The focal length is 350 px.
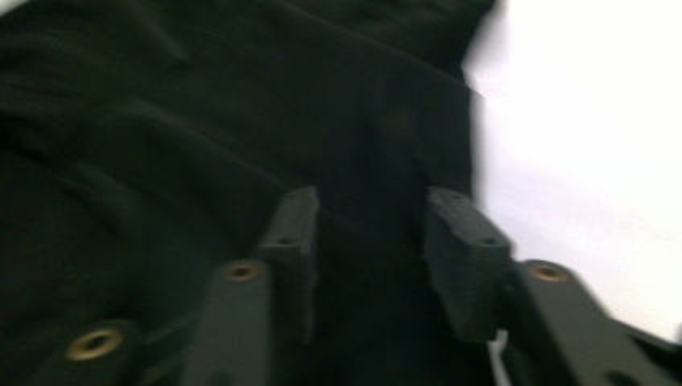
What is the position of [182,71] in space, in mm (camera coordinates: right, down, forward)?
(-89, -68, 196)

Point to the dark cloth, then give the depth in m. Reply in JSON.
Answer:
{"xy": [200, 121], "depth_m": 0.179}

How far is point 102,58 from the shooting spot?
0.656ft

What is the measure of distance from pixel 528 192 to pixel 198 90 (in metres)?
0.18

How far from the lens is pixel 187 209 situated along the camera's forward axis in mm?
151

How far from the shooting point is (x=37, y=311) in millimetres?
120

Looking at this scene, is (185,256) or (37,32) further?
(37,32)

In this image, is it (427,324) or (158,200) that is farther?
(158,200)

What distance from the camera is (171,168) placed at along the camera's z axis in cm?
16.3

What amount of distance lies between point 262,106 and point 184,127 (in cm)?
4.1

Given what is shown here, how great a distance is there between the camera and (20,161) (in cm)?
17.3

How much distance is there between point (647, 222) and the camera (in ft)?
0.49

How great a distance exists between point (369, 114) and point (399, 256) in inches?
3.05

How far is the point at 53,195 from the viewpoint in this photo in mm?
161

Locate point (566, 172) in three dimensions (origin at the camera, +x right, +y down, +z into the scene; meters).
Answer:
(0.108, -0.009, 0.165)

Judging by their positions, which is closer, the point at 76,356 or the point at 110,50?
the point at 76,356

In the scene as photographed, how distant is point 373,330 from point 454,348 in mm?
27

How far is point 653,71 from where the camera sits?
20.4cm
